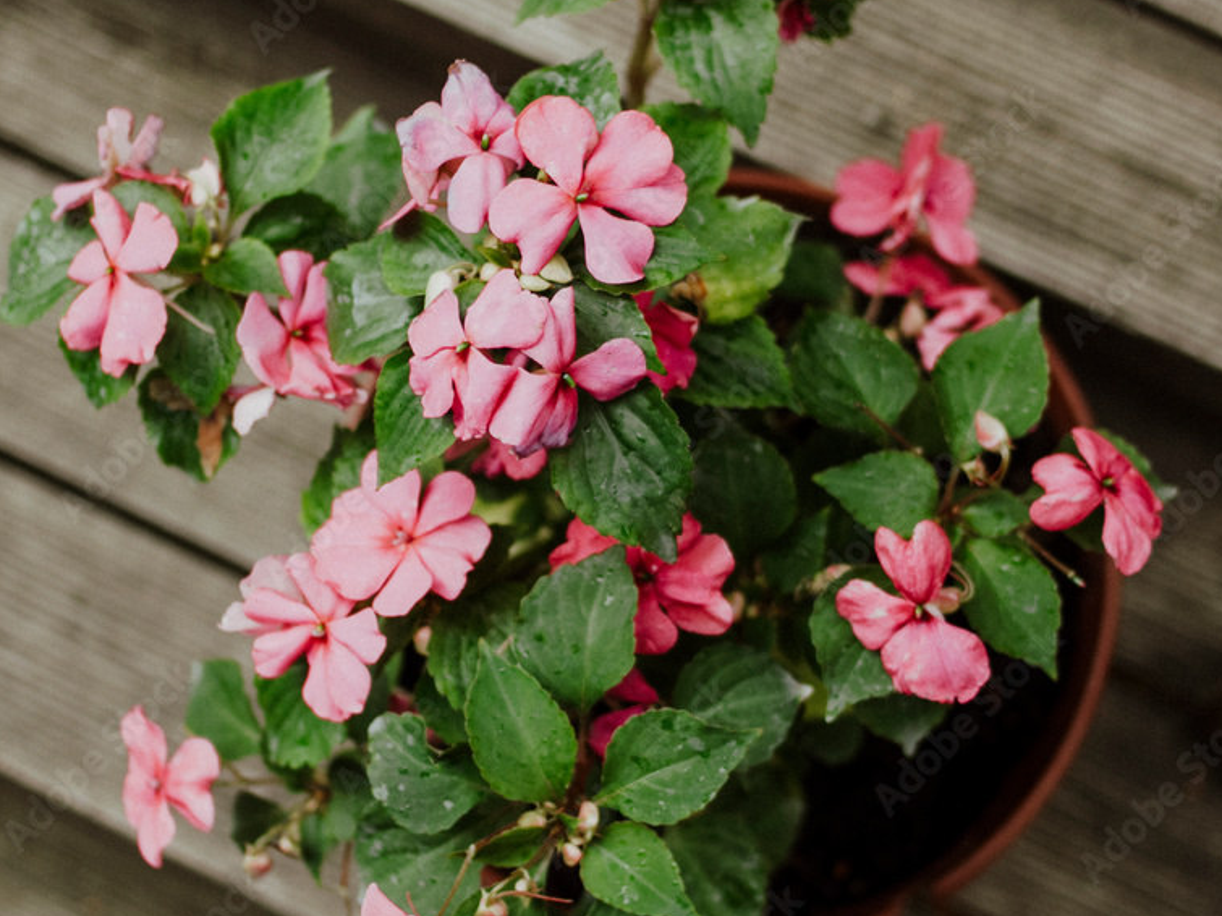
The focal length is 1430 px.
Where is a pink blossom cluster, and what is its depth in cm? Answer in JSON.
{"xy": [562, 182], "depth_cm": 35.4}
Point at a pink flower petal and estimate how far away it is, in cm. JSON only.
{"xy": [936, 661], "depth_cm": 38.3}
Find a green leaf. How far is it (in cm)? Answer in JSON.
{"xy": [627, 470], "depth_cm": 36.6}
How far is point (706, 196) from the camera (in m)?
0.41
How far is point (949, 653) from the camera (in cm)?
38.4
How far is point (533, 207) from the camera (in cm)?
35.3
